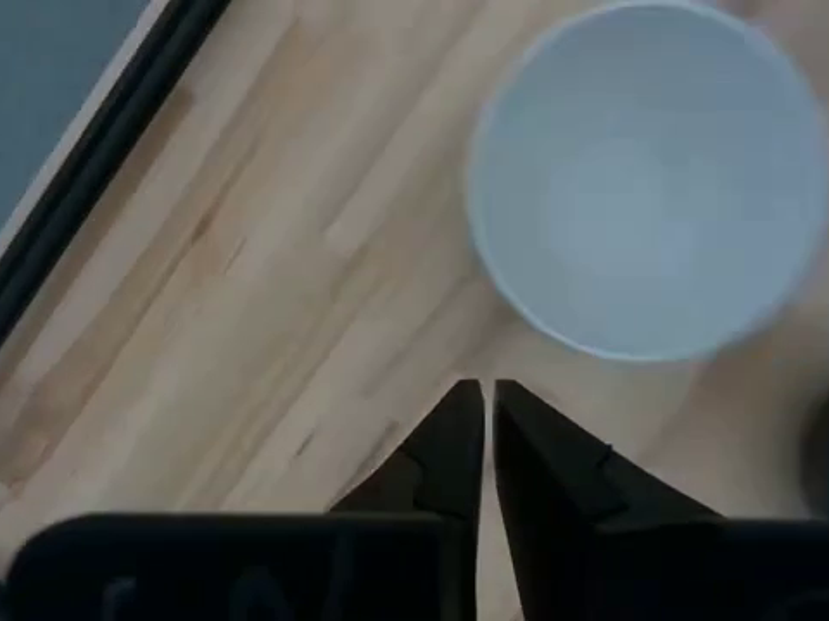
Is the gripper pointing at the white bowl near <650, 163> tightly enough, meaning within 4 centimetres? no
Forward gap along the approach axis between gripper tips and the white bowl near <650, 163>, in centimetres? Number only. 17.0
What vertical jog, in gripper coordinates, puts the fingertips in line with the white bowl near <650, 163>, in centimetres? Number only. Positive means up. 3.4
